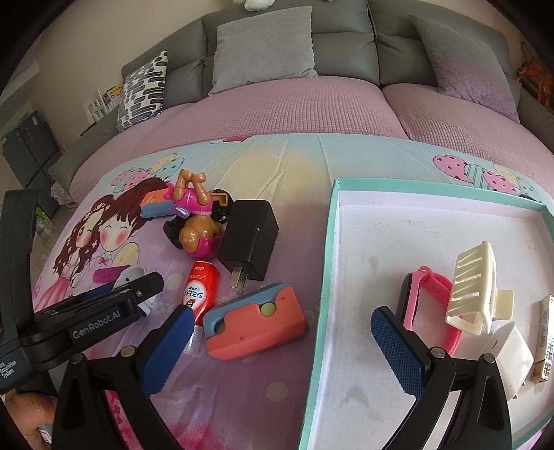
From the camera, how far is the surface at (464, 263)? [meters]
0.101 m
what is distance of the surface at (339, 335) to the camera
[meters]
0.126 m
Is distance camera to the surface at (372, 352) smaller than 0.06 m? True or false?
false
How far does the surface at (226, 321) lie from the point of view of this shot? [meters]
0.133 m
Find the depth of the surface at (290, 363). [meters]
0.123 m
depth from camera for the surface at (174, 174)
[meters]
0.288 m
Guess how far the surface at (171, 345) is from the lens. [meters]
0.080 m
